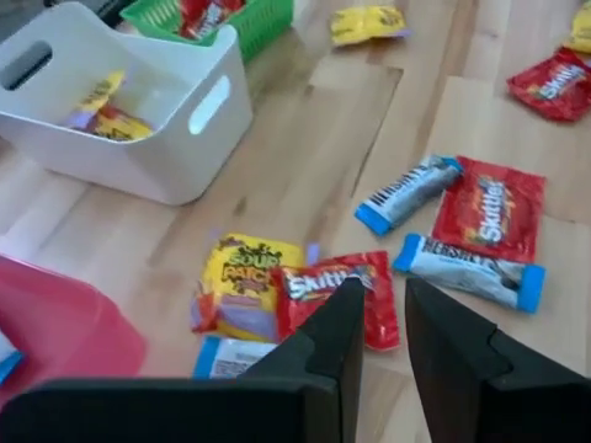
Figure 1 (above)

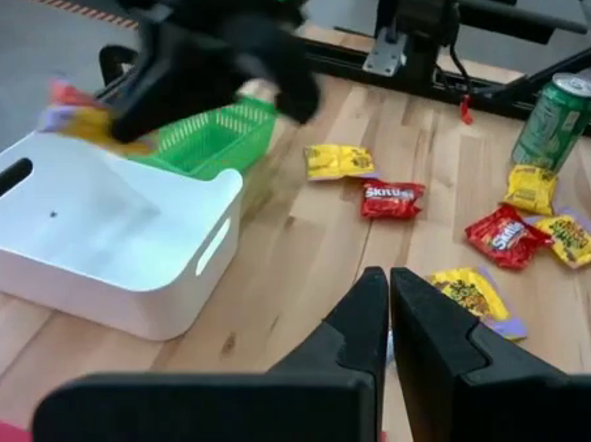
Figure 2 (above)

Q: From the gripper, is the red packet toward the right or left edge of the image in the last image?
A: Right
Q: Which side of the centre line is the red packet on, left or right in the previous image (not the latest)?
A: Right
